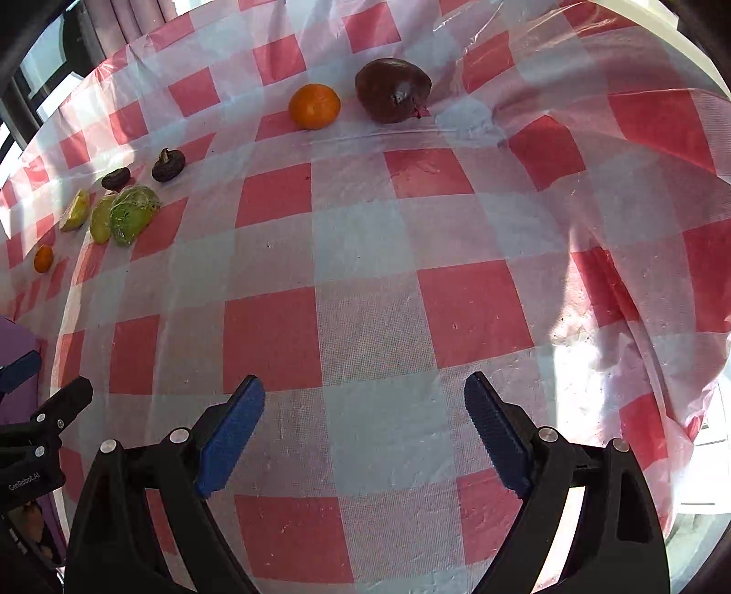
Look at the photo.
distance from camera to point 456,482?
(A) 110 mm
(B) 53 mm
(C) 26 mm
(A)
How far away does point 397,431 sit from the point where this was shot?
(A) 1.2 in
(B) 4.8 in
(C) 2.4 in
(B)
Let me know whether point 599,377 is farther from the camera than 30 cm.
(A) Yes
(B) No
(B)
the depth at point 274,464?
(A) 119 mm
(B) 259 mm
(A)
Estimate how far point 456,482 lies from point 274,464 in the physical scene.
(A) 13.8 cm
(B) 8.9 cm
(B)
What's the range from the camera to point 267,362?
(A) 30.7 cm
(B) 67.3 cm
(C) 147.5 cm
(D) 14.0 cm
(D)
